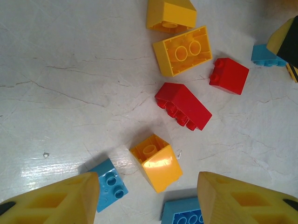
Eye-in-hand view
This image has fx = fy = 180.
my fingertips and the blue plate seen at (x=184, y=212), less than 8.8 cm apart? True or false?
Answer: false
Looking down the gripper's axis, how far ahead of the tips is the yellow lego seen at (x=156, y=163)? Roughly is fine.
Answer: ~6 cm
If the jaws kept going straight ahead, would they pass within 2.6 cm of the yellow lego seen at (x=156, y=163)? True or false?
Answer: false
